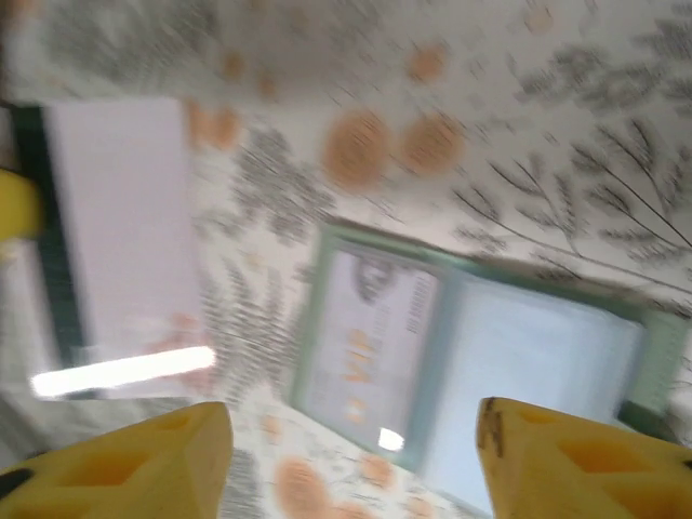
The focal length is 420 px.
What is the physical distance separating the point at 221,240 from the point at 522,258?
0.614 feet

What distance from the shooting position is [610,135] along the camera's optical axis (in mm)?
153

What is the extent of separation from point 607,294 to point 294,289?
0.503 ft

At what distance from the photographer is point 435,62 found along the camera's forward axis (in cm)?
19.1

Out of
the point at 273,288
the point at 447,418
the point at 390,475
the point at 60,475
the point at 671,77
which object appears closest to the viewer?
the point at 60,475

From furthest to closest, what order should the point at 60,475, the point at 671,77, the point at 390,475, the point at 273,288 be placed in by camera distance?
the point at 273,288
the point at 390,475
the point at 671,77
the point at 60,475

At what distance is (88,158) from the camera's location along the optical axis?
0.113m

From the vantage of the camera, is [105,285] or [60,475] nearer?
[60,475]

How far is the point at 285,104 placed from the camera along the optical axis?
24.3 centimetres

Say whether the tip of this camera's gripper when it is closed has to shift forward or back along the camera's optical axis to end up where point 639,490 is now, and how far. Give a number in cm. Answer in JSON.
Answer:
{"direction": "back", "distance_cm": 3.6}

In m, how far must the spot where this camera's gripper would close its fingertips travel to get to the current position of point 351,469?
0.147

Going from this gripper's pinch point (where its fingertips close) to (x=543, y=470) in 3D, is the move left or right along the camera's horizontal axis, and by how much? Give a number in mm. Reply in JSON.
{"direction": "right", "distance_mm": 29}

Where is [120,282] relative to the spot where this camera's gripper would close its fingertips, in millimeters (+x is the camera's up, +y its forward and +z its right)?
(29, 27, -67)

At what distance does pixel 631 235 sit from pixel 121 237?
6.64 inches

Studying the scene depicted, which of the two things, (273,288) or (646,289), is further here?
(273,288)

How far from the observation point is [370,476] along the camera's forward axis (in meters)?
0.214

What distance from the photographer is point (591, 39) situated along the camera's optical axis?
156mm

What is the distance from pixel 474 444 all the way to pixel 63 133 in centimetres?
17.8

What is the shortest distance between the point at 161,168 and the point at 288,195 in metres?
0.130

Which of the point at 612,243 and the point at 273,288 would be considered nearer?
the point at 612,243

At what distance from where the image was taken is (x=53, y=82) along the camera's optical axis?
41.9cm

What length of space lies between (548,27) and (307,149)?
12.7 cm

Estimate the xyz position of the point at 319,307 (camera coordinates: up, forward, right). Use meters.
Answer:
(-0.026, 0.224, -0.016)

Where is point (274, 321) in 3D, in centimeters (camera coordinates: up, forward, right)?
(-3.7, 25.0, -4.4)

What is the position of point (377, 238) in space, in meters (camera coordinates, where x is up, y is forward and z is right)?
(0.010, 0.210, 0.014)

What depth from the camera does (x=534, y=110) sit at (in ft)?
0.551

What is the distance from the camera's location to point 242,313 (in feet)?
0.872
